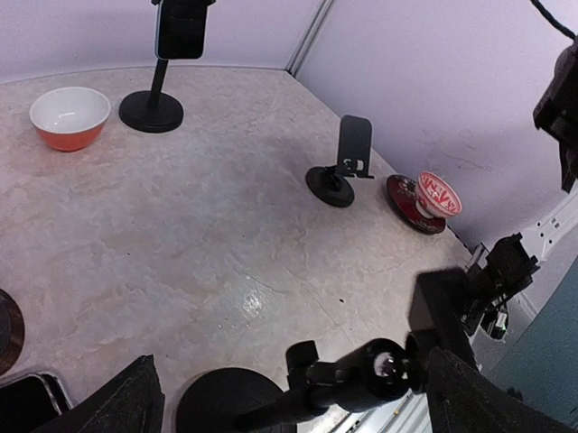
range to the spot at pixel (301, 100) - 75.9cm
the spot at pixel (458, 70) rearward offset from the spot at pixel (97, 204) - 27.5cm
the spot at pixel (553, 94) camera range - 10.9cm
